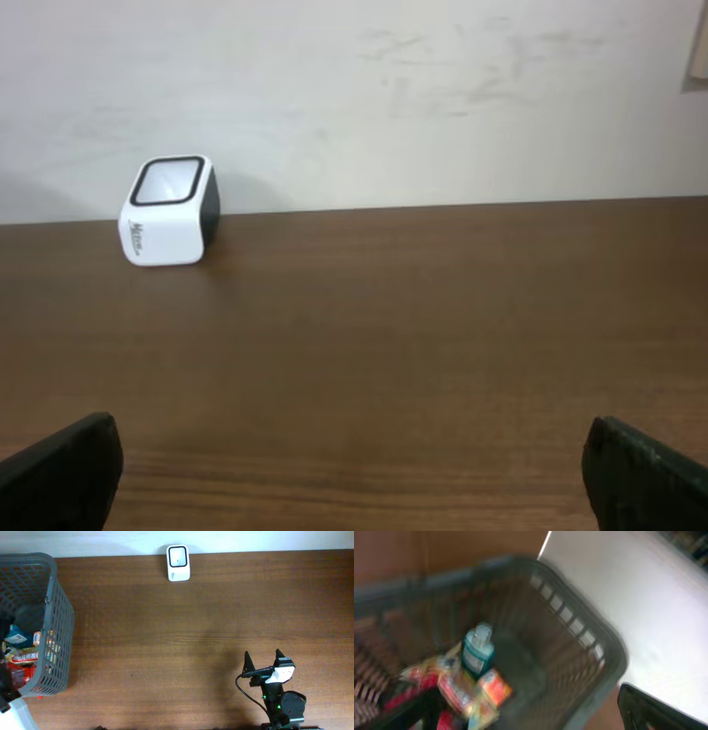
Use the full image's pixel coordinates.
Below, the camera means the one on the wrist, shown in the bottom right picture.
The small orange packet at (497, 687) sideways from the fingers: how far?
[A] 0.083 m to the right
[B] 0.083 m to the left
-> [B] 0.083 m to the left
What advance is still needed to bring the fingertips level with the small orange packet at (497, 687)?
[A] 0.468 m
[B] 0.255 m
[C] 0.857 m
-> [B] 0.255 m
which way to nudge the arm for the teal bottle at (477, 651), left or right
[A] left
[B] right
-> [A] left
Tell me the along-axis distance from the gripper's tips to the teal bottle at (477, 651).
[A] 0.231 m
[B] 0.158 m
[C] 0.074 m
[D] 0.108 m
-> [A] 0.231 m
